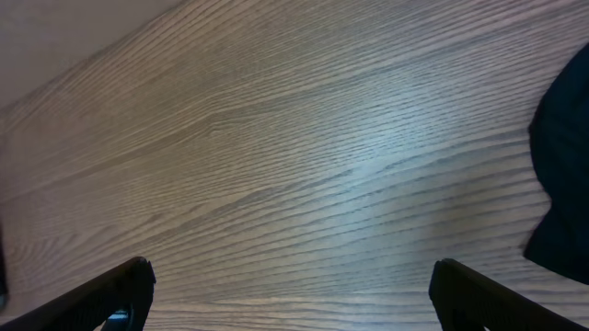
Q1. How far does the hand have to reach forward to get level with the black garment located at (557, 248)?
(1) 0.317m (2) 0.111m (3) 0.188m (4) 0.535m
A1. (2)

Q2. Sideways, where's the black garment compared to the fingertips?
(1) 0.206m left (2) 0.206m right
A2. (2)

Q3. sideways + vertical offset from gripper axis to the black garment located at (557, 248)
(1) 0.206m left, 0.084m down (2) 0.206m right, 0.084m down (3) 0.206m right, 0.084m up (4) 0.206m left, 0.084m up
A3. (2)

